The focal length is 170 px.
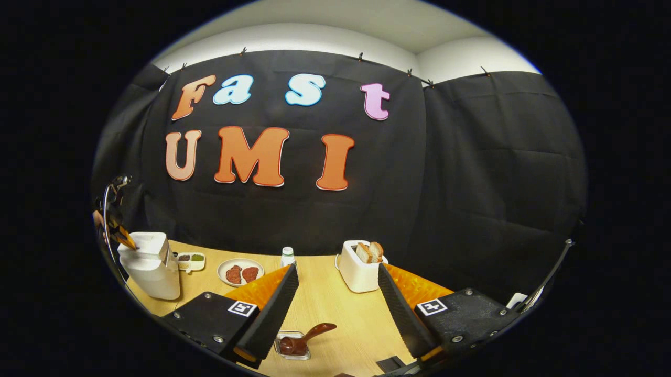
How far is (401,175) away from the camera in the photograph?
899mm

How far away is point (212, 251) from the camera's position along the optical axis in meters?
0.641

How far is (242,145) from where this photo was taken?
2.209ft

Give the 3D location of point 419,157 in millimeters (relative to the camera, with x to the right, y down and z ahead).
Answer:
(501, -242, 914)

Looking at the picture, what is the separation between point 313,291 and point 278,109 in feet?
2.984

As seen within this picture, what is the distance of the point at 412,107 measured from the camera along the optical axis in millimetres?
866

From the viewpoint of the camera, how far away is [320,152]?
30.44 inches

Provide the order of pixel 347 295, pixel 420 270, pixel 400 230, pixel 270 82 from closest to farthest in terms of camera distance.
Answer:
pixel 347 295, pixel 270 82, pixel 420 270, pixel 400 230

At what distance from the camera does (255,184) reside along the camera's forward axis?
72.9cm

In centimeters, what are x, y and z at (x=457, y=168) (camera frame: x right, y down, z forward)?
(63.7, -14.4, 71.6)

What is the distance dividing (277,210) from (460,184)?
3.086ft

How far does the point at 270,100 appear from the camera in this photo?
0.662m

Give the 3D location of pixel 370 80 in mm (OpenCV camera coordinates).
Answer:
(194, -743, 765)

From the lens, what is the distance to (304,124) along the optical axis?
0.731 meters

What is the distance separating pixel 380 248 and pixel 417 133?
2.651 feet

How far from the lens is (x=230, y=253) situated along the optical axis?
67.0cm

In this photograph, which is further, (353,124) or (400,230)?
(400,230)

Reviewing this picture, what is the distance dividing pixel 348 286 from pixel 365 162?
0.657 meters

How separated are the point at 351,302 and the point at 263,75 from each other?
4.021 ft

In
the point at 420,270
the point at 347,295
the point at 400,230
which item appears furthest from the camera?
the point at 400,230

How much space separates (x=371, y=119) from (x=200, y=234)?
3.989 ft

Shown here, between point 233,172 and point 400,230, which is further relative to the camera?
point 400,230
